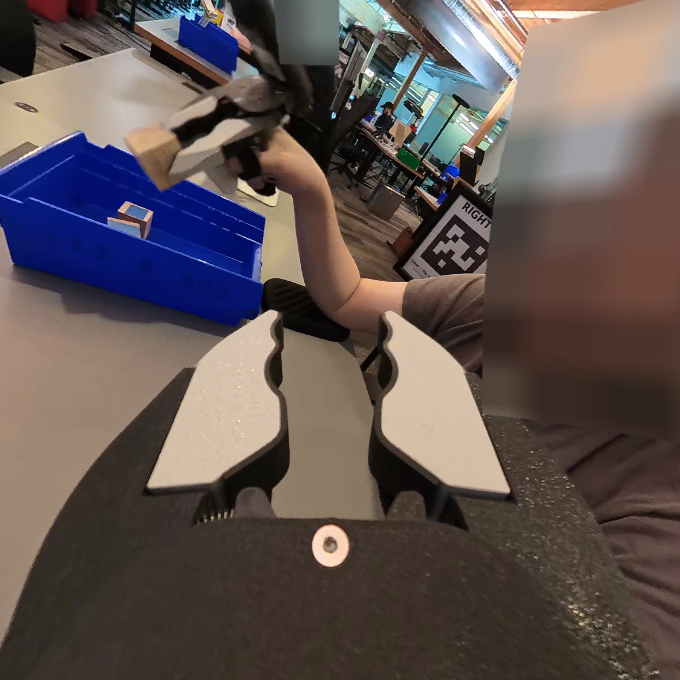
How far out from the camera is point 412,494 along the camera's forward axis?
62 millimetres

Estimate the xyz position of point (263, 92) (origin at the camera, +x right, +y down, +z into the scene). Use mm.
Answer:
(-81, -265, 314)

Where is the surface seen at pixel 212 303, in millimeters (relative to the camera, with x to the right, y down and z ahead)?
(-180, -53, 424)

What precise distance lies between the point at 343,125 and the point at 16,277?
215.9cm

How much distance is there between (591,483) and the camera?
31.2 cm

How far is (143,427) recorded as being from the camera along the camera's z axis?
73 mm

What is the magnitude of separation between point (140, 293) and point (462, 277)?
0.476 metres

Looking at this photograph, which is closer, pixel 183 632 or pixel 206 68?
pixel 183 632

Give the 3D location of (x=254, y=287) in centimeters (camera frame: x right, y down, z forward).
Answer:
(-11.7, -7.3, 40.8)

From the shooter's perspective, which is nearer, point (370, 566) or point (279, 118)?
point (370, 566)

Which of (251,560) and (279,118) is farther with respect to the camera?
(279,118)

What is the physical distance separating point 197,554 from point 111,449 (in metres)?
0.036

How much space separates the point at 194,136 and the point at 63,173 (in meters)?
0.229

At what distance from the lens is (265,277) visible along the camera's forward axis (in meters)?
0.609

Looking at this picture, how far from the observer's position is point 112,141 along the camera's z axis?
2.288 ft

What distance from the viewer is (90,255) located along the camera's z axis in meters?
0.347

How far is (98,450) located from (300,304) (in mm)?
370

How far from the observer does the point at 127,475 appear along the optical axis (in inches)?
2.46

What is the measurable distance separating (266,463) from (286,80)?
38.6cm

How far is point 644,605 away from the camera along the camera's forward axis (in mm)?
243

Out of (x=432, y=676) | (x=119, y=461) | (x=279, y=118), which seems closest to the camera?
(x=432, y=676)

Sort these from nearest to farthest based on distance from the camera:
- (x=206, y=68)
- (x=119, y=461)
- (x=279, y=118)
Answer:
(x=119, y=461), (x=279, y=118), (x=206, y=68)

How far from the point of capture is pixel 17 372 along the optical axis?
0.916ft
